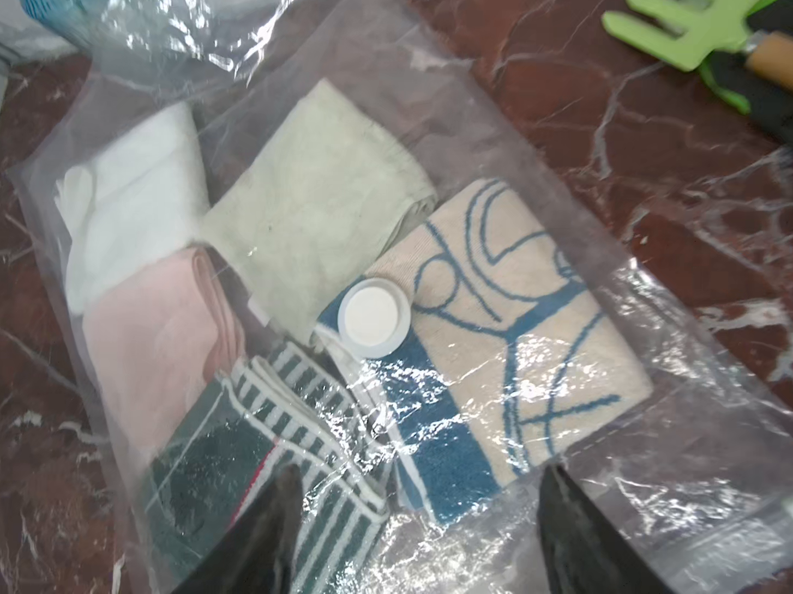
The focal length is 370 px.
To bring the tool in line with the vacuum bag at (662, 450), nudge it right.
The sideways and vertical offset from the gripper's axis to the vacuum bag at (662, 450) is 6.6 in to the right and 5.3 in down.
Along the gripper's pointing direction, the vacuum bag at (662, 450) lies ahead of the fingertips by 4.6 in.
